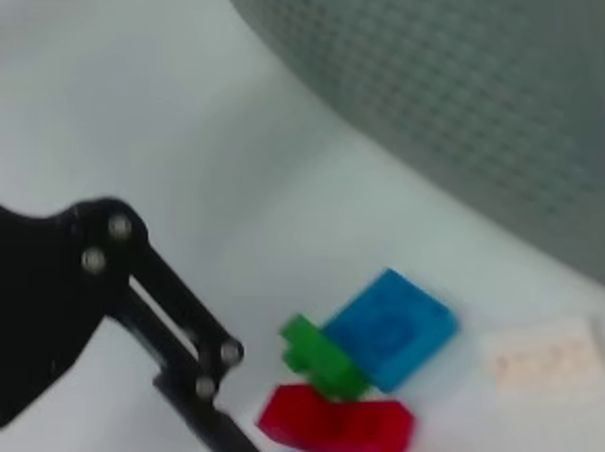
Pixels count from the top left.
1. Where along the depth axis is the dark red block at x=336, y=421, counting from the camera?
About 37.5 centimetres.
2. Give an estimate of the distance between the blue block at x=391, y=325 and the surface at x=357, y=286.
3.4 centimetres
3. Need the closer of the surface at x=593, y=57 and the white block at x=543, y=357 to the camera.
Should be the surface at x=593, y=57.
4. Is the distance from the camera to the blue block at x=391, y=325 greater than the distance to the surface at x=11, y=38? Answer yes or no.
No
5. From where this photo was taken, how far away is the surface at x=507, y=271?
Depth: 39.9 centimetres.
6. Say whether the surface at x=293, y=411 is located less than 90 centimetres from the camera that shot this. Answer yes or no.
Yes
